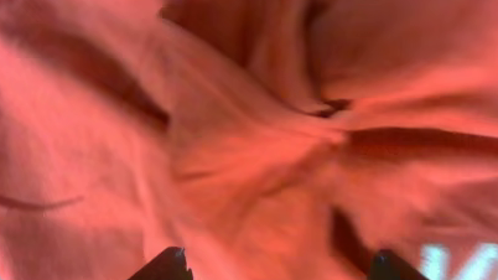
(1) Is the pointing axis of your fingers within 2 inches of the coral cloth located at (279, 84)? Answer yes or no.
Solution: yes
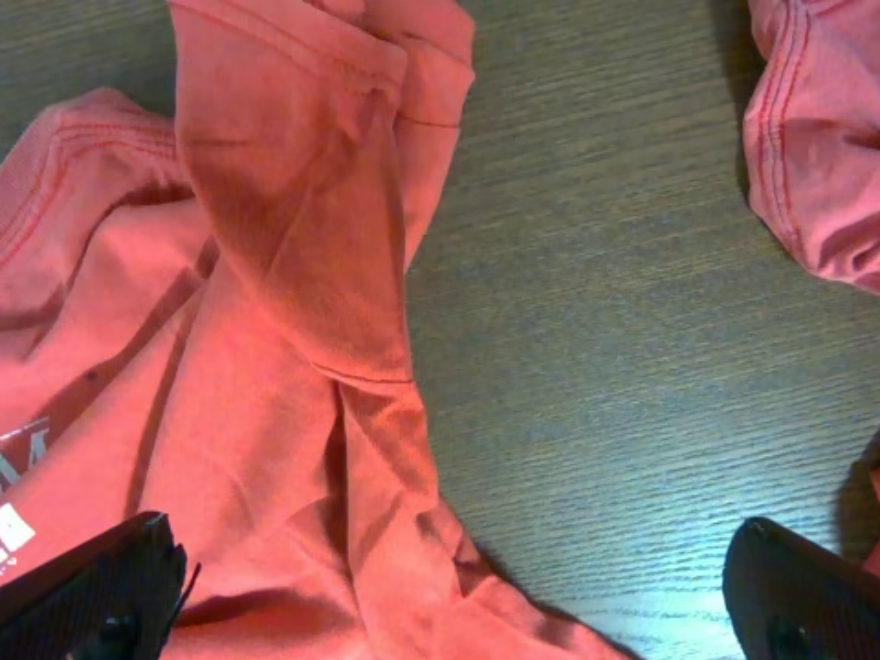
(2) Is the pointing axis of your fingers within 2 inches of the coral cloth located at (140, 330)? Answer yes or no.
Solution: no
